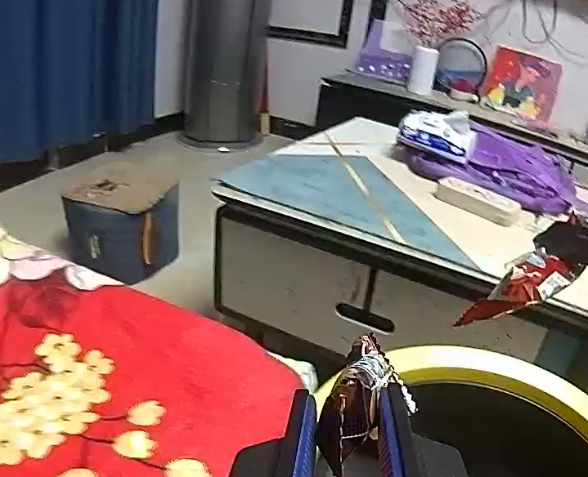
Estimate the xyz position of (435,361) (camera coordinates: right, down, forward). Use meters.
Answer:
(0.111, 0.096, 0.379)

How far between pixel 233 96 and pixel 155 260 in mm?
1218

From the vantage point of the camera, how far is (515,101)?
1.88 metres

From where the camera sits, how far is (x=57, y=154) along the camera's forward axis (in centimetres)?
200.4

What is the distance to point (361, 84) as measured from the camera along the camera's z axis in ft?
6.27

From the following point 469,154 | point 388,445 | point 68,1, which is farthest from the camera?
point 68,1

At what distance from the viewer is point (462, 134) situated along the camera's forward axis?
1028 mm

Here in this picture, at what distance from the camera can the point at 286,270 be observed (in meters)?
0.88

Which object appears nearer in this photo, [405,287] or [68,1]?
[405,287]

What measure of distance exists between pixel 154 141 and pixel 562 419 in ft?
7.74

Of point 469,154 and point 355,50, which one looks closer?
point 469,154

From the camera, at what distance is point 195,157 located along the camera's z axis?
227.6 centimetres

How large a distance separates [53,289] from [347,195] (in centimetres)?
66.0

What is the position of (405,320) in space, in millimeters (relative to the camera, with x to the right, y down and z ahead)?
(181, 133, 800)

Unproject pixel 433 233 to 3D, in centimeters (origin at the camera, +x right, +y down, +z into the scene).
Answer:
(22.6, -1.1, 79.6)

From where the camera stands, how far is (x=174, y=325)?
0.28m

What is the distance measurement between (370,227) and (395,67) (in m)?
1.53

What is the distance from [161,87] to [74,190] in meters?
1.23

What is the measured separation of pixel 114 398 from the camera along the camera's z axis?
0.23m

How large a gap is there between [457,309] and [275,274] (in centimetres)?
32.7

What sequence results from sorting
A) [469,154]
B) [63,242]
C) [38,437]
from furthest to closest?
1. [63,242]
2. [469,154]
3. [38,437]

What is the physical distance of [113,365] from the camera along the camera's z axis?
247mm

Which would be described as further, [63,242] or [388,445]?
[63,242]
